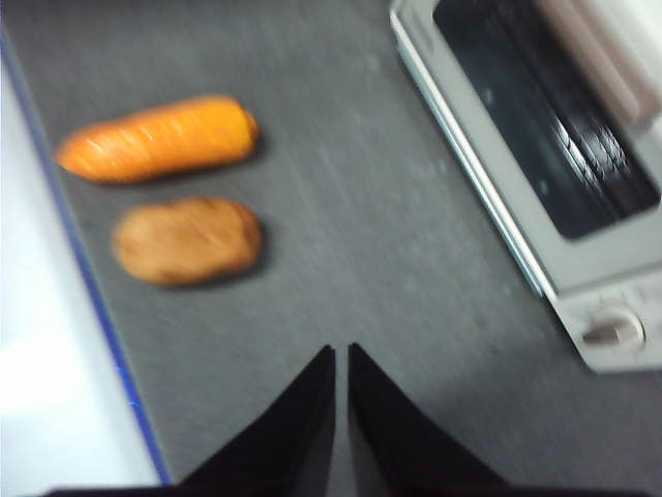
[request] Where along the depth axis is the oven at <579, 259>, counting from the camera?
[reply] 0.338 m.
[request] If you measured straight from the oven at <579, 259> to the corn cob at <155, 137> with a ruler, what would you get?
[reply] 0.316 m.
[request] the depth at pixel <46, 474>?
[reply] 0.286 m.
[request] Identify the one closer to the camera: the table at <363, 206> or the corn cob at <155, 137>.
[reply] The corn cob.
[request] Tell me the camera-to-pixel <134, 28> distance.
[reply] 0.397 m.
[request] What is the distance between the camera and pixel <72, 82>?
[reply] 0.369 m.
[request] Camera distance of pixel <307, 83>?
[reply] 0.420 m.
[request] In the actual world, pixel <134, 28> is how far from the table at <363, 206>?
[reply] 0.245 m.
